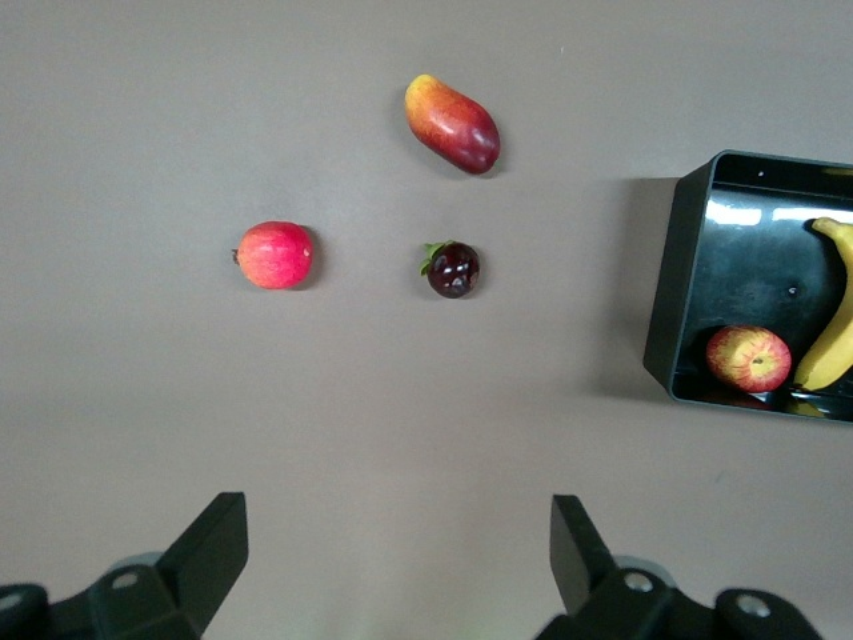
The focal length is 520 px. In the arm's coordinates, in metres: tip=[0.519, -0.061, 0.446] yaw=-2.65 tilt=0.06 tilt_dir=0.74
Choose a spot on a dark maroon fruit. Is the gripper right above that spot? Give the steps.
Dark maroon fruit: pixel (451, 266)
Going straight down, the gripper lands at: (444, 338)
Gap right in the picture: about 0.010 m
Gap up in the picture: about 0.085 m
Picture right, in the arm's axes = (cos(yaw), sin(yaw)) = (cos(-2.65), sin(-2.65)) = (-0.882, -0.472)
Picture up, in the arm's axes = (-sin(yaw), cos(yaw)) = (0.472, -0.882)
Move = gap right * picture right + gap up * picture up = 0.010 * (-0.882, -0.472) + 0.085 * (0.472, -0.882) = (0.031, -0.080) m
Target = tip + move = (0.519, -0.061) + (0.031, -0.080) = (0.550, -0.141) m
Distance to move = sqrt(0.031^2 + (-0.080)^2) = 0.086 m
Lined up (within 0.02 m)? 0.086 >= 0.02, so no
